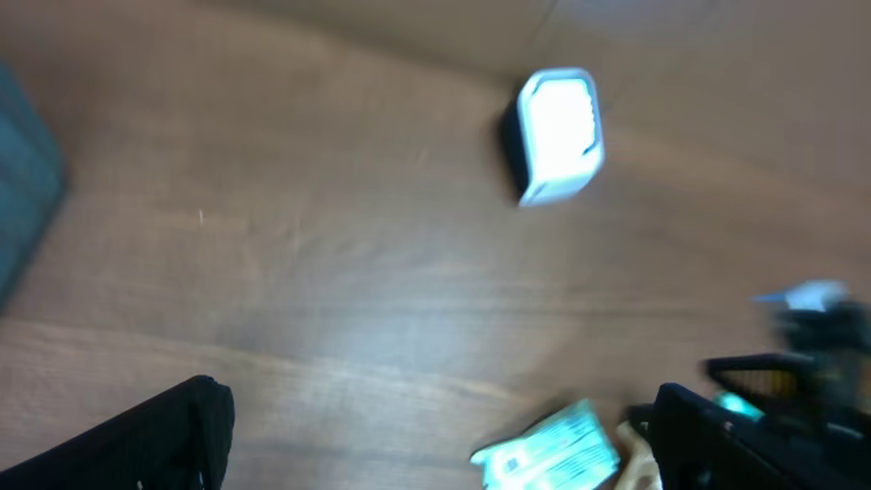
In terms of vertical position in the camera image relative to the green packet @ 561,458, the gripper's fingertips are further up.
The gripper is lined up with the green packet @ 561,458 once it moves 0.118 m to the right and 0.293 m down.
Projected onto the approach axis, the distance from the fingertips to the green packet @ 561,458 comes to 0.216 m.
